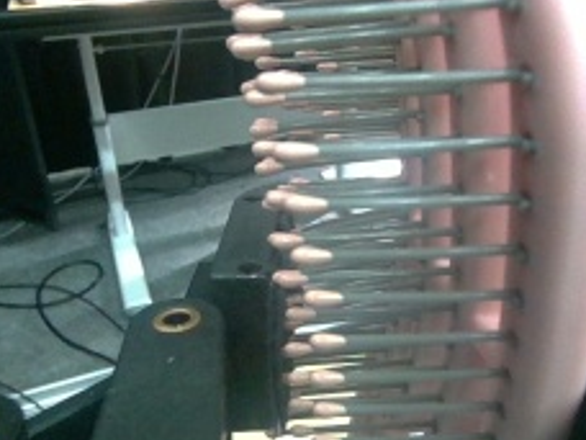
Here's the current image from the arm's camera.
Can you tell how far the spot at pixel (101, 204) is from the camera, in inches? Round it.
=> 73 inches.
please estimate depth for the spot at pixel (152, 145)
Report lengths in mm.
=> Around 1606 millimetres.
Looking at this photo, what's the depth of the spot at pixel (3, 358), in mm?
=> Roughly 1295 millimetres from the viewpoint.
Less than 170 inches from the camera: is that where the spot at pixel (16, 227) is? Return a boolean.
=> True
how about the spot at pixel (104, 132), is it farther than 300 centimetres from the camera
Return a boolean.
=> False
